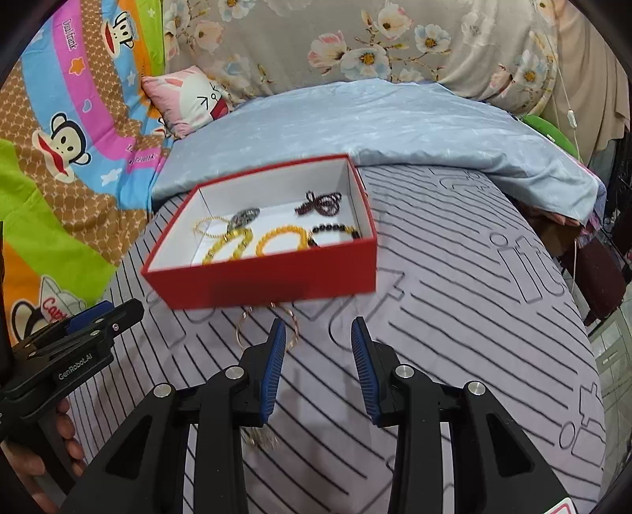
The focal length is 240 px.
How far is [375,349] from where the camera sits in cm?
9.2

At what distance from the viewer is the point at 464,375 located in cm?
15.6

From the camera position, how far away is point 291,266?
19.5 cm

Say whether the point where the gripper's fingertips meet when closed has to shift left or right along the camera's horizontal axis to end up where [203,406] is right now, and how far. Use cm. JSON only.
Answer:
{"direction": "left", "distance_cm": 3.6}

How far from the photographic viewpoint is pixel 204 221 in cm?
34.2

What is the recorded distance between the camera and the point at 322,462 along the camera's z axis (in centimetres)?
13.3

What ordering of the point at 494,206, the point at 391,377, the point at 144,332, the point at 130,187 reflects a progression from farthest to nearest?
the point at 130,187 > the point at 494,206 > the point at 144,332 > the point at 391,377

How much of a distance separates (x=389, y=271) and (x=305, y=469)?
0.195 m

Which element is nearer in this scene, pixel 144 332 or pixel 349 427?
pixel 349 427

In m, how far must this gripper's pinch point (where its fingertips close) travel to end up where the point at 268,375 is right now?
0.052

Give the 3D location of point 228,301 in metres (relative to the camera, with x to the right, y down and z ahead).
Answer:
(-0.089, 0.035, 0.232)

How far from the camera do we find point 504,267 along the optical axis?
0.693ft

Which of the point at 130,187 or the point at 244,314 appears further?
the point at 130,187

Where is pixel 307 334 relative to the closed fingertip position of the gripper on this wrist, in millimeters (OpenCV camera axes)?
(-10, 23, 79)

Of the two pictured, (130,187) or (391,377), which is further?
(130,187)

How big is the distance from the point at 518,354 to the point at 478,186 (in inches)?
11.36

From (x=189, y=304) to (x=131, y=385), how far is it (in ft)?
0.395

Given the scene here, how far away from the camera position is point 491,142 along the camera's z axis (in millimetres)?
399

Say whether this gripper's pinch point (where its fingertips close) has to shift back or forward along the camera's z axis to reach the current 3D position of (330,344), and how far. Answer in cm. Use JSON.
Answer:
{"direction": "forward", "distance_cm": 7.0}

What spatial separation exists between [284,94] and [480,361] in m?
1.170

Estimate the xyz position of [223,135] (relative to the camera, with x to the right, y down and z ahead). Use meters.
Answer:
(-0.275, -0.383, 0.609)

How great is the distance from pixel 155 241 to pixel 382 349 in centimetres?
41.3

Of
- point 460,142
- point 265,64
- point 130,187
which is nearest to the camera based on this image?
point 460,142

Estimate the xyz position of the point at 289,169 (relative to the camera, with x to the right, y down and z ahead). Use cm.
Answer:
(-3.8, -13.4, 31.8)

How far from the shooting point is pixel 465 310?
19.3cm

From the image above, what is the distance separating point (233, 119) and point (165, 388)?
0.961 meters

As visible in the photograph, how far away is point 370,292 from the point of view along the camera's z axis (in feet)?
0.739
